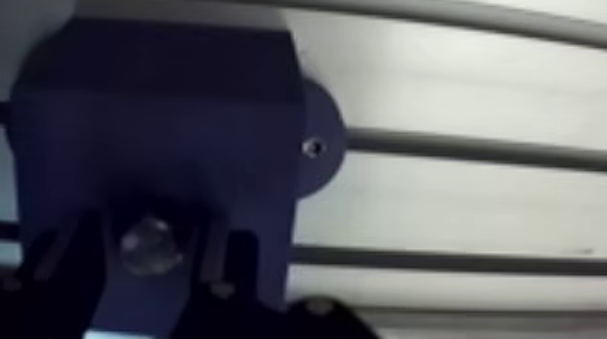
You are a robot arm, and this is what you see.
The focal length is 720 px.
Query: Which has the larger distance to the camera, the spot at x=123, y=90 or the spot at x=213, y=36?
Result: spot at x=213, y=36
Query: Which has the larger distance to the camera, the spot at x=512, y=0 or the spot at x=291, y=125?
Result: spot at x=512, y=0
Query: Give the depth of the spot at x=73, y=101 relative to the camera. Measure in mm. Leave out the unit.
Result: 163
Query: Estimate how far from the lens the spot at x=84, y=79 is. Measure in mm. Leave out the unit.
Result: 170
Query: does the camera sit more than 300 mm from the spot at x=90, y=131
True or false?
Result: false
